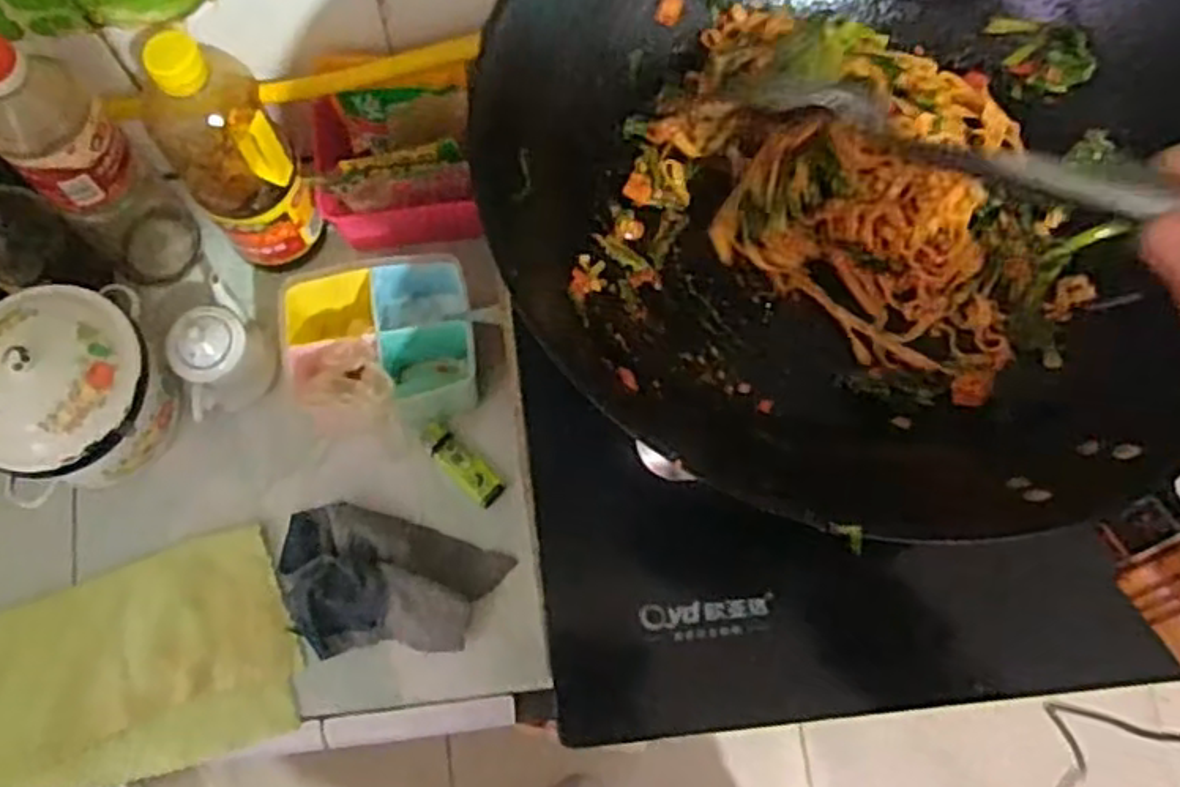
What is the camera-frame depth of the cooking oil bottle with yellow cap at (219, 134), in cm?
69.5
